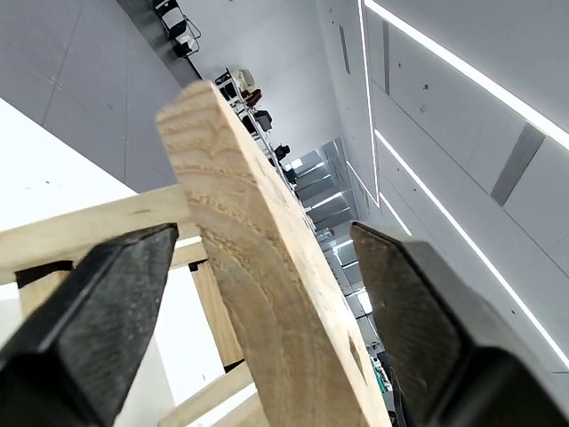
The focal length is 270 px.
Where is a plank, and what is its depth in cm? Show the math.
Pixel: (220, 389)
Endpoints: (200, 391), (211, 409)
Apparent size = sqrt((211 - 200)**2 + (409 - 391)**2) = 21 px
Actual size ~ 2.1 cm
Depth = focal length * actual size / apparent size = 270 * 2.1 / 21 = 27.0 cm
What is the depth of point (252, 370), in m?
0.07
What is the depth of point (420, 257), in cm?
6.5
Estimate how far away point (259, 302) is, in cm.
7.6
